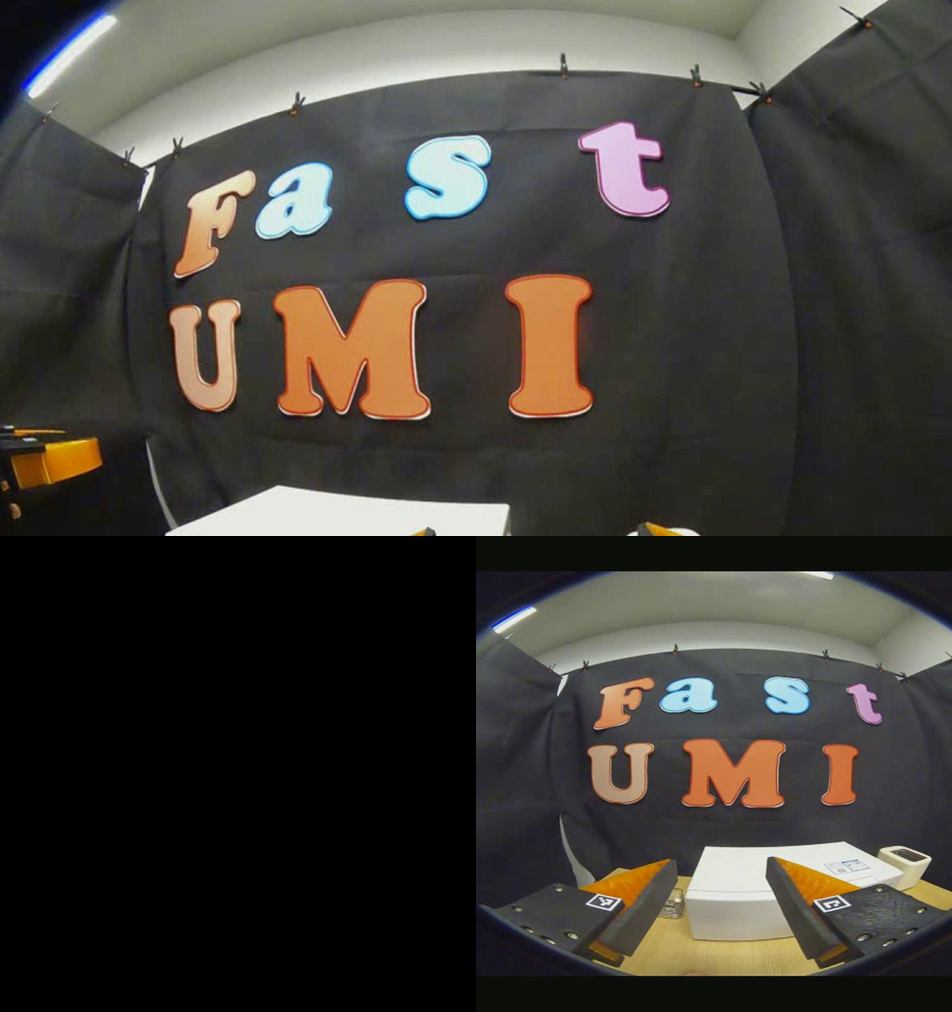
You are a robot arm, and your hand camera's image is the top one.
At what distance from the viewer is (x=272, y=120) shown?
1.08 m

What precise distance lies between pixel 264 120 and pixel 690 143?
1206mm

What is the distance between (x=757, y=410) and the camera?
653mm

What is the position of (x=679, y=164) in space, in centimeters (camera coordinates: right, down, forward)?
(47.0, -30.9, 87.9)

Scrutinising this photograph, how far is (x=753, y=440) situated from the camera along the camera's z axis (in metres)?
0.63

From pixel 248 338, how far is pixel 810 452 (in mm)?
1325

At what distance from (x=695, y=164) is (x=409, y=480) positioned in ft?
3.41

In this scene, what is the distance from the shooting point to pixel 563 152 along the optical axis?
35.50 inches

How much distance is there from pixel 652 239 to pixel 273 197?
91.9cm

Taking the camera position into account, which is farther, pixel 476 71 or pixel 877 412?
pixel 476 71

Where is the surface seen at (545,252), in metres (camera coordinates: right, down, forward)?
(0.142, -0.038, 0.834)

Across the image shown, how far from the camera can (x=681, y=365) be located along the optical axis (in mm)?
721

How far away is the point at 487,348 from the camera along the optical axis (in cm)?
78.6

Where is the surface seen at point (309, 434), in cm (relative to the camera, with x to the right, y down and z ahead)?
(-38.3, 39.2, 78.6)

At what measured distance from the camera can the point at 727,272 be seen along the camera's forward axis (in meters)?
0.77

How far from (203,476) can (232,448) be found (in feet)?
0.66

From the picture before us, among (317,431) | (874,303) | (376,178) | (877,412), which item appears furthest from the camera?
(376,178)

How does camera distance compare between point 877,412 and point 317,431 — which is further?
point 317,431

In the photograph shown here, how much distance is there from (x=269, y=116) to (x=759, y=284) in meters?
1.44

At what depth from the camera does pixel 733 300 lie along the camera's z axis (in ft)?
2.46

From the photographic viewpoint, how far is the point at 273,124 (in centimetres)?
107.6

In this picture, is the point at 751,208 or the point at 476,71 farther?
the point at 476,71

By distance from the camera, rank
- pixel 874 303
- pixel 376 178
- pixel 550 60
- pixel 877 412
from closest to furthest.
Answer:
pixel 877 412
pixel 874 303
pixel 376 178
pixel 550 60
